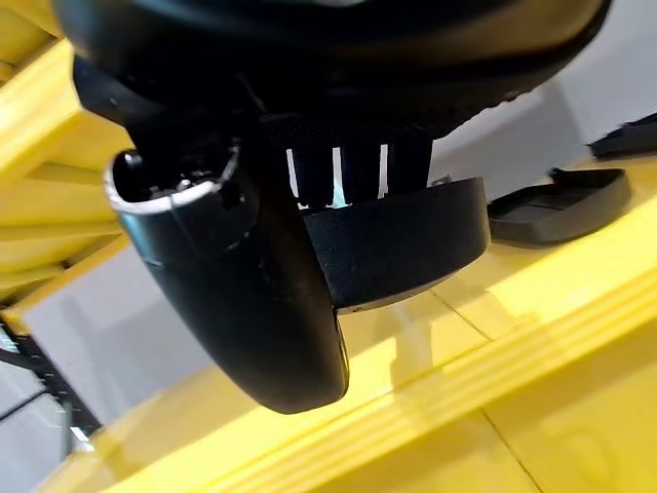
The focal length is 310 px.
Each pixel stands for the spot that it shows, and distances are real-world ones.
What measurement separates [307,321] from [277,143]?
38 millimetres

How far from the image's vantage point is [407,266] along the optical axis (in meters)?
0.087

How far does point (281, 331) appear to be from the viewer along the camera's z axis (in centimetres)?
6.2

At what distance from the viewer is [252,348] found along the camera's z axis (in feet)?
0.203

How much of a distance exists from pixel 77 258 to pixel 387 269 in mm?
736

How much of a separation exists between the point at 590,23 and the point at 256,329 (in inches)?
3.00

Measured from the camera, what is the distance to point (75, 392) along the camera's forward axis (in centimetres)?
75.5

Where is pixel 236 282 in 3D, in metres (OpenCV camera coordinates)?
(-0.016, 0.005, 0.055)

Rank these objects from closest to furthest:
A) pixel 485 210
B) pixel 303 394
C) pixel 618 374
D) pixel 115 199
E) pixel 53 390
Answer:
pixel 115 199, pixel 303 394, pixel 485 210, pixel 618 374, pixel 53 390

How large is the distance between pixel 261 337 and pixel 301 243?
0.020 m

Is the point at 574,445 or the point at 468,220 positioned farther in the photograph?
the point at 574,445

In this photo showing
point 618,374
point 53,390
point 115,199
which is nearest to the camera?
point 115,199

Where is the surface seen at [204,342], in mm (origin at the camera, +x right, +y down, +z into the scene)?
(-25, 18, 63)

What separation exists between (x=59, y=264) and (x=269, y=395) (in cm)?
73.4

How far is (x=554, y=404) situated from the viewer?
211mm

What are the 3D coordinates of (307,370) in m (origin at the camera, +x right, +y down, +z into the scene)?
(-0.005, 0.026, 0.069)

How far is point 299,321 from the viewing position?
2.49 inches

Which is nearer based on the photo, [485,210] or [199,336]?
[199,336]

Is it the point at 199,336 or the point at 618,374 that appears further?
the point at 618,374

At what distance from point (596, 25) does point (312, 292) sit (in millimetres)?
68

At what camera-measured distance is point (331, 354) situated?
2.84 inches

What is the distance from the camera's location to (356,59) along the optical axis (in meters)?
0.045

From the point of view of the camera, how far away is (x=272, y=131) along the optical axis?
2.41 inches
